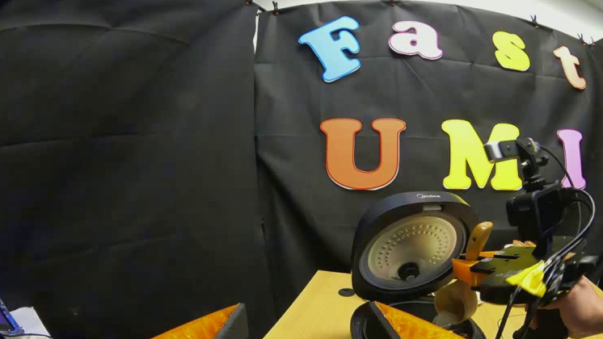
Seen from the camera, which is farther off, pixel (416, 240) or pixel (453, 72)?
pixel (453, 72)

Tell me how far it is between pixel (453, 72) and pixel (216, 272).
122.1 centimeters

Pixel (216, 272) and pixel (340, 12): which of them is farther from the lens?
pixel (340, 12)

What distance separates pixel (340, 12) from pixel (214, 236)?
115.0 centimeters

Which is farther from the spot the photo was taken from, pixel (294, 189) or pixel (214, 236)?
pixel (294, 189)

What's the range from the camera to pixel (486, 81)?
75.7 centimeters

If you stretched a string from pixel (294, 189) straight to pixel (486, 81), how long would it be?
90.7 centimeters

